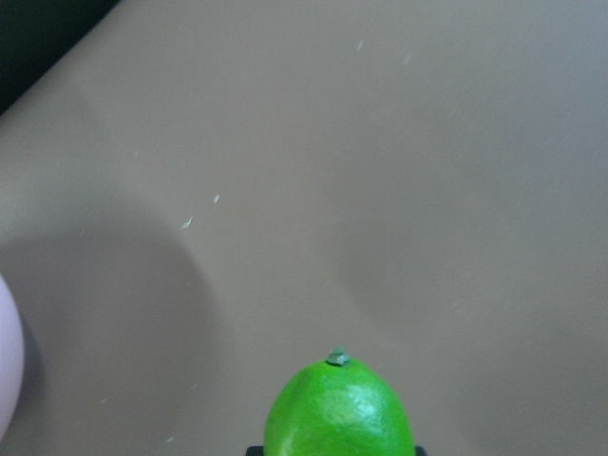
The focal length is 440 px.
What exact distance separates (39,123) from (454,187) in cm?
28.3

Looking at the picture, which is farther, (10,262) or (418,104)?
(10,262)

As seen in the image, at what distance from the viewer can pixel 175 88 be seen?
28.9 cm

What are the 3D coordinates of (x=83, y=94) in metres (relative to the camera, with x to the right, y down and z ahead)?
(-0.153, -0.094, 0.305)

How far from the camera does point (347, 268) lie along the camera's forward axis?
24.5 cm

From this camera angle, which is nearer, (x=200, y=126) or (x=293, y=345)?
(x=293, y=345)

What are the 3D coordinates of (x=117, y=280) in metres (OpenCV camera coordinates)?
(-0.117, 0.032, 0.277)

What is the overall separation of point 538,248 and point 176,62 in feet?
0.81

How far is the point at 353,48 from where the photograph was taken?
0.26m

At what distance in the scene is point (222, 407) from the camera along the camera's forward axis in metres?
0.25

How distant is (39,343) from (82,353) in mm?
33

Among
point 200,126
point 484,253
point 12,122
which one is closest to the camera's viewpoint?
point 484,253

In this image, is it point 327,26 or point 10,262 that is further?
point 10,262

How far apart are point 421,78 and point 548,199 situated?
0.10 meters

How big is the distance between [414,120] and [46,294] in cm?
25.6

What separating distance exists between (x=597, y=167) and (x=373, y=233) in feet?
0.39

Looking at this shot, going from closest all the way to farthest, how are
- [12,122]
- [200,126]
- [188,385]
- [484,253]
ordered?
[484,253]
[188,385]
[200,126]
[12,122]

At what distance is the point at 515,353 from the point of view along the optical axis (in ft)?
0.72

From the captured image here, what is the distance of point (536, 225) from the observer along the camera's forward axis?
226 millimetres

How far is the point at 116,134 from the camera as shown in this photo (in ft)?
0.96

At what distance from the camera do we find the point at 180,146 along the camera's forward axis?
281 millimetres

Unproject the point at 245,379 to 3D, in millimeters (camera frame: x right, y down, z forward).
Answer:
(-33, 84, 248)

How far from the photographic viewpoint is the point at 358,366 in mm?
138
